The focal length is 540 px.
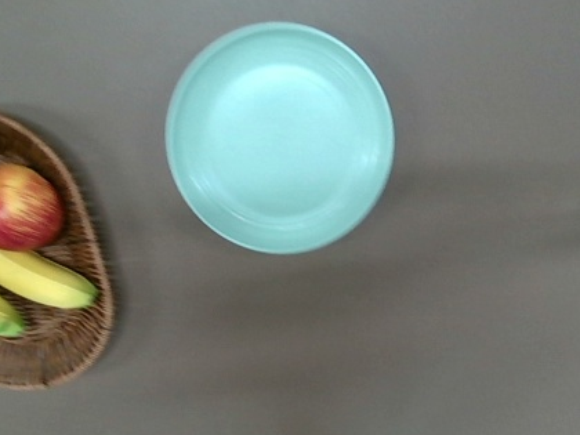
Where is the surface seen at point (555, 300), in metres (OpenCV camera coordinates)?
(0.273, 0.085, 0.541)

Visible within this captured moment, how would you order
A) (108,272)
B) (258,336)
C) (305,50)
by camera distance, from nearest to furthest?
1. (305,50)
2. (108,272)
3. (258,336)

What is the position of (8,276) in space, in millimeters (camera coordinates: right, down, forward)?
(-251, 53, 473)

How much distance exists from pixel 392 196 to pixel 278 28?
18.2cm

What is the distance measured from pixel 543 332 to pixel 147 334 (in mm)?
414

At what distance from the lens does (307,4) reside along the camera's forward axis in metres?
0.469

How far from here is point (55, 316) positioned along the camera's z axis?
526mm

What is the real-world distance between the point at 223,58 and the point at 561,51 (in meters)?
0.295

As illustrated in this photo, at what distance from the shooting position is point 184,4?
0.467 m

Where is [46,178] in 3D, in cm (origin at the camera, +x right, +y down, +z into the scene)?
(-21.6, -3.4, 47.8)

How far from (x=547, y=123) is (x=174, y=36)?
0.342 meters

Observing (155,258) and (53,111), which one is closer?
(53,111)

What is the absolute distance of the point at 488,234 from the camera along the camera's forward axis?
0.522 metres

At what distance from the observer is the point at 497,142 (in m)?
0.500

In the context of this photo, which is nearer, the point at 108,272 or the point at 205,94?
the point at 205,94

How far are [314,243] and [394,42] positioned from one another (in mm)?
190

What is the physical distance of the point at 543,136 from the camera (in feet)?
1.638

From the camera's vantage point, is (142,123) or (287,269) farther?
(287,269)

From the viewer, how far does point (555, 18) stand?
18.67 inches

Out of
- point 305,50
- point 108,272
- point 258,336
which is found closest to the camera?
point 305,50

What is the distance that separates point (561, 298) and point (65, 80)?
520 millimetres

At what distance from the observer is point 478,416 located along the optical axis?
0.575m

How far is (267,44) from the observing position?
464 millimetres
